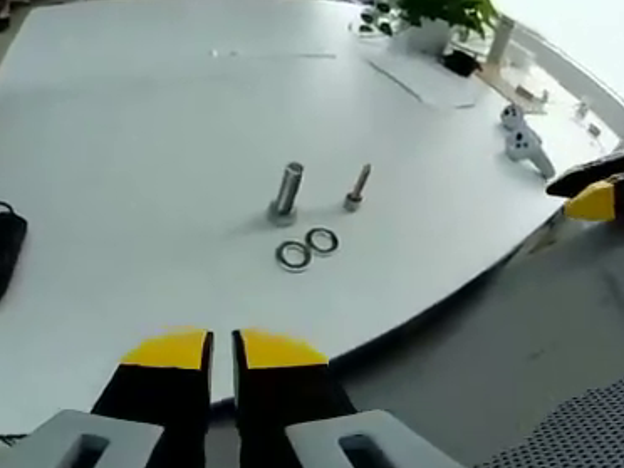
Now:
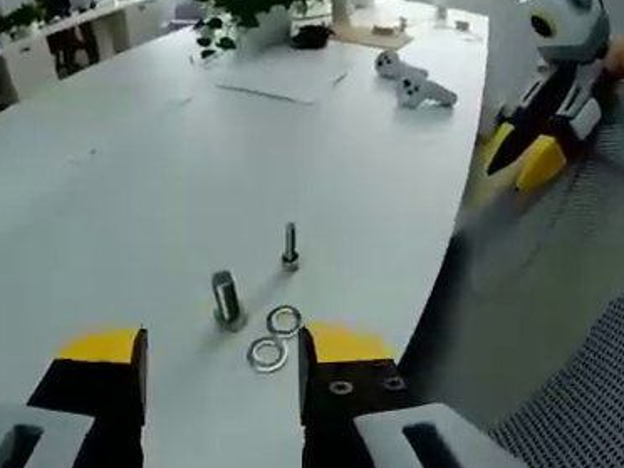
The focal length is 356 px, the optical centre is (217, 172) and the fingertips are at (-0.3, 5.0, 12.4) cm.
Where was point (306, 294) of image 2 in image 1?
[350, 234]
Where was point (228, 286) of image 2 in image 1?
[297, 177]
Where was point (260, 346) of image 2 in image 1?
[292, 248]
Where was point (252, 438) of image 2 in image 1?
[250, 311]
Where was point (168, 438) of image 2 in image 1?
[173, 278]
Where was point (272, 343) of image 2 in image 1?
[303, 251]
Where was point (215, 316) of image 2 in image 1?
[271, 205]
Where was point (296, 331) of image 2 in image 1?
[325, 254]
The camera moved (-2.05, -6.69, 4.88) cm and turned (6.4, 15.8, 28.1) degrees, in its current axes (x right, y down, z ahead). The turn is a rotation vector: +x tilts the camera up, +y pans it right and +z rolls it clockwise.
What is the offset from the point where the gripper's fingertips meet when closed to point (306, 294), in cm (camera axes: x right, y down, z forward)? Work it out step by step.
Same point in image 1: (350, 234)
Lens distortion: too large to triangulate
Estimated depth ≈ 33.6 cm
Right of the camera ≈ 9.0 cm
Down from the camera ≈ 12.3 cm
Offset = (right, down, depth) - fingertips = (9.0, 12.3, 33.6) - (-0.3, 5.0, 12.4) = (9.3, 7.3, 21.2) cm
Between the fingers? no
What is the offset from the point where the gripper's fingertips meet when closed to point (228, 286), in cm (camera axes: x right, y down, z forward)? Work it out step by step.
Same point in image 1: (297, 177)
Lens distortion: small
Corrected for the turn = (297, 177) rotated by (-6.4, -15.8, -28.1) degrees = (204, 201)
Shift in y = 201 - 286 = -85 px
Pixels from centre = 201 - 172 = 29 px
Depth = (focal length · move down - pixels from centre · move ahead) / shift = (356 · (-6.69) - 29 · 4.88) / (-85) = (-2381.64 - 141.52) / (-85) = -2523.16 / (-85) = 29.7 cm
Right of the camera ≈ 1.0 cm
Down from the camera ≈ 9.8 cm
Offset = (right, down, depth) - fingertips = (1.0, 9.8, 29.7) - (-0.3, 5.0, 12.4) = (1.3, 4.8, 17.3) cm
Between the fingers? no
